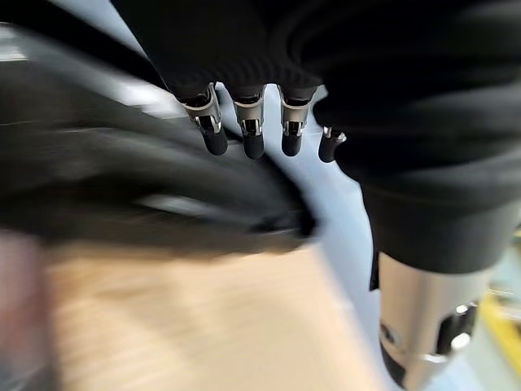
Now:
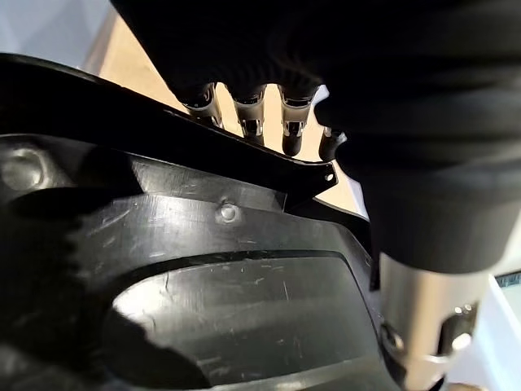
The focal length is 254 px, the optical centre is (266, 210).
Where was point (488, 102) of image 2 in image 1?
on the gripper
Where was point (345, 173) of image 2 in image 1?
on the gripper
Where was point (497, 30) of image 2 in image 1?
on the gripper
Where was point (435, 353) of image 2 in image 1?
on the gripper
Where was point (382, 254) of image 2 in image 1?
on the gripper
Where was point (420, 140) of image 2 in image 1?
on the gripper
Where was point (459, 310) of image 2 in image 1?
on the gripper
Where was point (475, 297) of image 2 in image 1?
on the gripper
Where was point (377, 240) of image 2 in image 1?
on the gripper
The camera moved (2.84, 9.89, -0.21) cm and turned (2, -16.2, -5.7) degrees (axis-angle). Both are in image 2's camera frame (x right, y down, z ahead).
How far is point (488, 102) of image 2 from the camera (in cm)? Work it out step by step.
Same point in image 1: it moves with the camera, so can't triangulate
Depth by eye ≈ 4.4 cm
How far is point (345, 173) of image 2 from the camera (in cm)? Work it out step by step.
Same point in image 1: it moves with the camera, so can't triangulate
Depth by eye ≈ 7.0 cm
